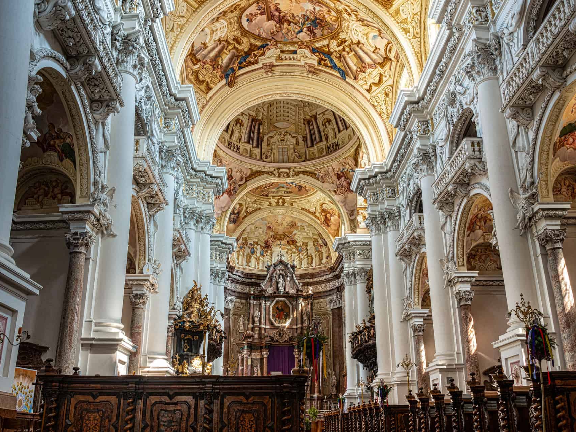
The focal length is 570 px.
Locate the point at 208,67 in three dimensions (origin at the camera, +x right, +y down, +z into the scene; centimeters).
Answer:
(-310, -584, 2222)

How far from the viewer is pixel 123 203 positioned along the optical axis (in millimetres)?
11238

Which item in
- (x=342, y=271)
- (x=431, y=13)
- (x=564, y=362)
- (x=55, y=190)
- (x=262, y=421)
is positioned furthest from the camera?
(x=342, y=271)

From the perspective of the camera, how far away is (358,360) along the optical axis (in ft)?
84.6

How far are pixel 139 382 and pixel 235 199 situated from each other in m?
23.8

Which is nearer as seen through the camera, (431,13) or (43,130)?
(43,130)

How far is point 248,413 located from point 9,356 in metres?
3.52

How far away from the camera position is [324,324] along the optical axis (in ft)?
114

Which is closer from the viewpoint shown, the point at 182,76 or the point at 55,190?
the point at 55,190

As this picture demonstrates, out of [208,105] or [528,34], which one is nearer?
[528,34]

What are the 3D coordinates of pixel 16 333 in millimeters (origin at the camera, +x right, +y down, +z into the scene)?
(-2886, 1252, 6046)

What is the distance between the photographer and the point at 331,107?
24872 mm

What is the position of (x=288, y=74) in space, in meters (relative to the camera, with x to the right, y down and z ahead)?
(0.02, -6.19, 24.78)

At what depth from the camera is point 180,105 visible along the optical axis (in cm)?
1763

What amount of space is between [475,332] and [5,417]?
1327 cm

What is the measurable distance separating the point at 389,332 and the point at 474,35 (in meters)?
12.2

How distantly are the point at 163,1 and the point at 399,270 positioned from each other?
40.0 feet

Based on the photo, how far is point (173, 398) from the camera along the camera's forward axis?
826 cm

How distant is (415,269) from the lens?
19268 mm

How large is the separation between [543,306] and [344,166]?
20882mm

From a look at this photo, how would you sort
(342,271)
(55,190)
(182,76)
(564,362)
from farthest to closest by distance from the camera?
(342,271) > (182,76) > (55,190) > (564,362)

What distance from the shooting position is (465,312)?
48.5 feet

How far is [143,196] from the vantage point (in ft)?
47.7
